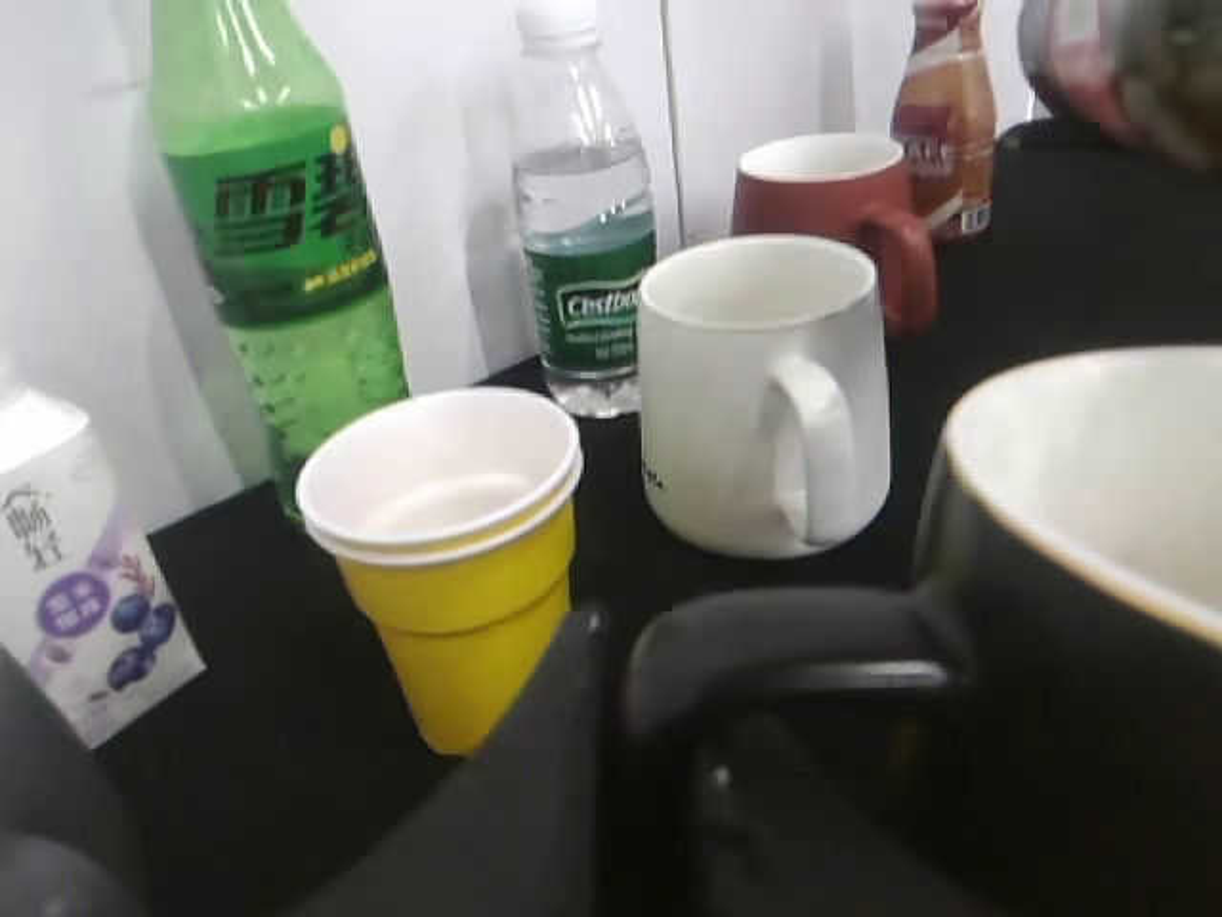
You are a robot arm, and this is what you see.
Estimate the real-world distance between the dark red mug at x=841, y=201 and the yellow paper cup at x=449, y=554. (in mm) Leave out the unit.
258
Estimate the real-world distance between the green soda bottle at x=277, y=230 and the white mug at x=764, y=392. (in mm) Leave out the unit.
150
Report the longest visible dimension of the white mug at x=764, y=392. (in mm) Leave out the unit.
109
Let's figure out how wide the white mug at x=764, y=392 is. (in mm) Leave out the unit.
77
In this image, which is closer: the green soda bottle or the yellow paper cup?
yellow paper cup
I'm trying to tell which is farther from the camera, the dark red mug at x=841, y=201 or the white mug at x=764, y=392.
dark red mug
